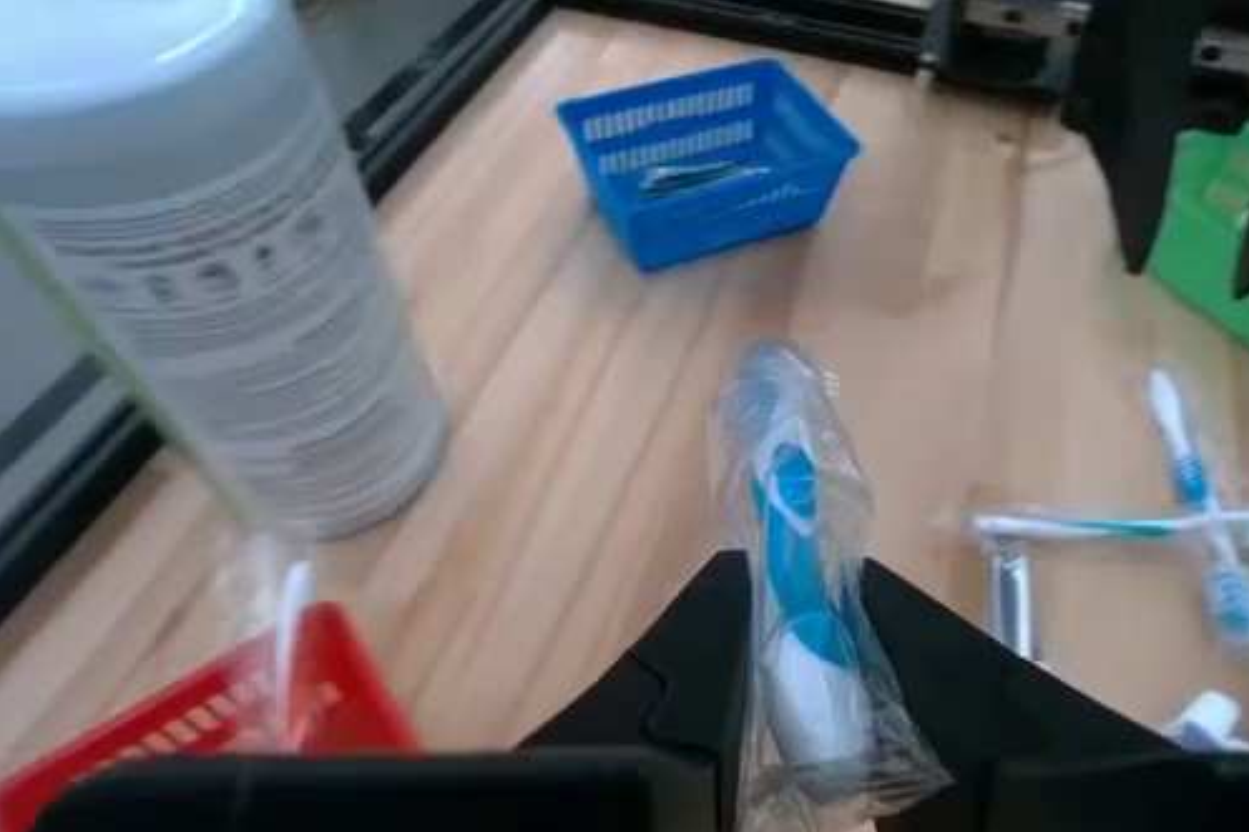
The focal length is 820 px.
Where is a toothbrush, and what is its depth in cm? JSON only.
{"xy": [1235, 591], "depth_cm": 36.3}
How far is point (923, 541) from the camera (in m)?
0.385
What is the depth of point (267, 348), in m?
0.277
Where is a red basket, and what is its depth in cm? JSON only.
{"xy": [192, 717], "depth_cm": 27.8}
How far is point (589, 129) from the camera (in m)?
0.500
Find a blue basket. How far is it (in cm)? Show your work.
Location: (737, 111)
Opposite edges: (591, 191), (835, 121)
Size in pixels = √((835 − 591)² + (191 − 121)²) = 254 px
Real size ≈ 15.6 cm
Depth = focal length × real size / size in pixels = 820 × 15.6 / 254 = 50.4 cm
